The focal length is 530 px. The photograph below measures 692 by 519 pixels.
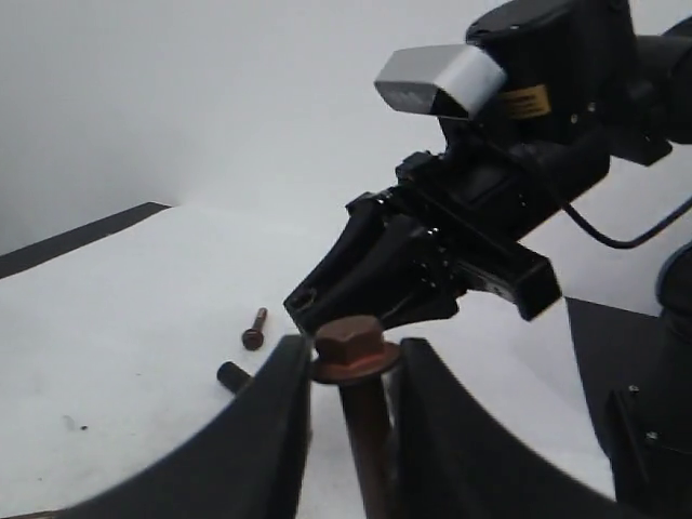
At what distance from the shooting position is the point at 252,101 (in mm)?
709

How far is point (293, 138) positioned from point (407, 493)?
2.095 ft

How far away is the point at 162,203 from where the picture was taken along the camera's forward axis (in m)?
0.810

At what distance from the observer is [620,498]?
1.226 feet

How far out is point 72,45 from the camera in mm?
754

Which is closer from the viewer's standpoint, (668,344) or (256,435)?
(256,435)

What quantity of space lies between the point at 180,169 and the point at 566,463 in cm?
61.7

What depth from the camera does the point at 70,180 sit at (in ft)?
2.760

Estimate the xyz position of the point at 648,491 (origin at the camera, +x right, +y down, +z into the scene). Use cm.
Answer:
(21.4, 18.1, 38.3)

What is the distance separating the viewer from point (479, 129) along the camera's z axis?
25.4 centimetres

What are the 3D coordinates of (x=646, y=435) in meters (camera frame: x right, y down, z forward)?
(0.237, 0.158, 0.427)

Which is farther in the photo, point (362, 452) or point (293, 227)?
point (293, 227)

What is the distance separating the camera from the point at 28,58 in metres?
0.783

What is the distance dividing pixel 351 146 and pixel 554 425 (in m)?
0.407

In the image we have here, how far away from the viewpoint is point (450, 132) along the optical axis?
273 millimetres

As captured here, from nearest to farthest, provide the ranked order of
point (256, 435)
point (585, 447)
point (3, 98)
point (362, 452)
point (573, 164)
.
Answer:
point (256, 435) → point (362, 452) → point (573, 164) → point (585, 447) → point (3, 98)

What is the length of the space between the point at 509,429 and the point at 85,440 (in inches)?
12.27

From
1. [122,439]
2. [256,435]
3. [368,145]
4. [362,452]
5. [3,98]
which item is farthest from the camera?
[3,98]

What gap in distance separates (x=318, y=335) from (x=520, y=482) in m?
0.053

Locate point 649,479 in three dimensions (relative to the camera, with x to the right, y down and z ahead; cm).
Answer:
(22.1, 17.8, 39.3)

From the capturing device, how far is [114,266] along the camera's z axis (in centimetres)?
60.1

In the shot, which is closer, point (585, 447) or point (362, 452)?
point (362, 452)

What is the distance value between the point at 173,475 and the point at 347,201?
0.660 meters
